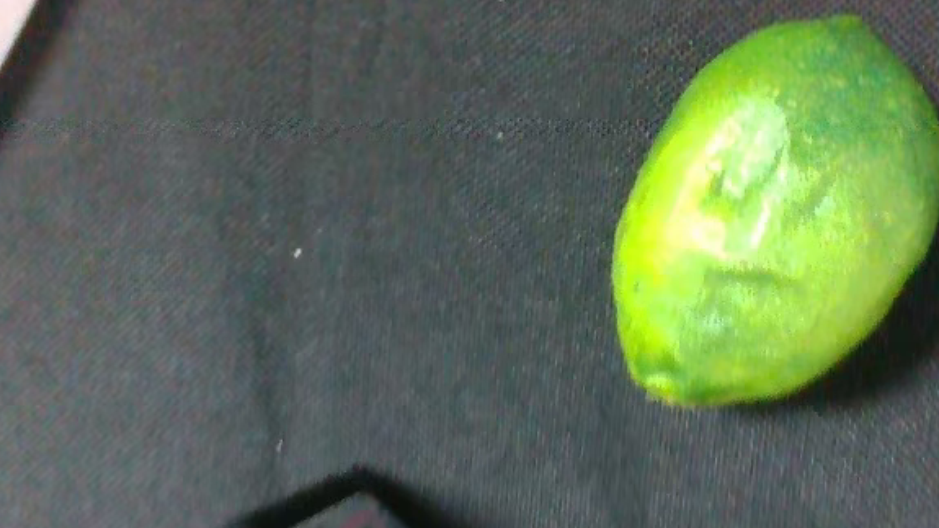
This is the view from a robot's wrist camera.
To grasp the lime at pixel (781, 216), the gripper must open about 2.3 in.
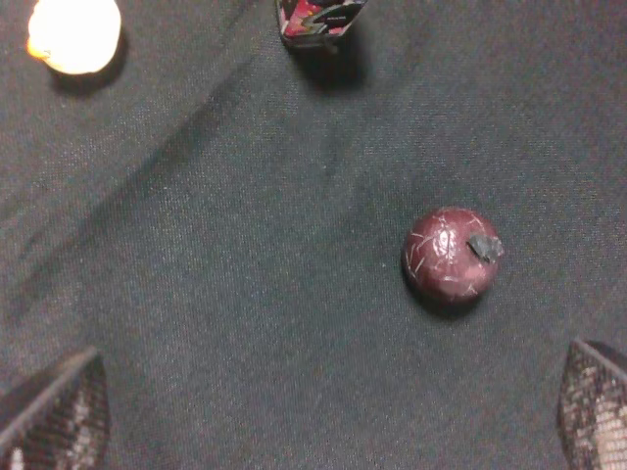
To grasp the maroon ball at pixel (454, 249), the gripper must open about 2.2 in.
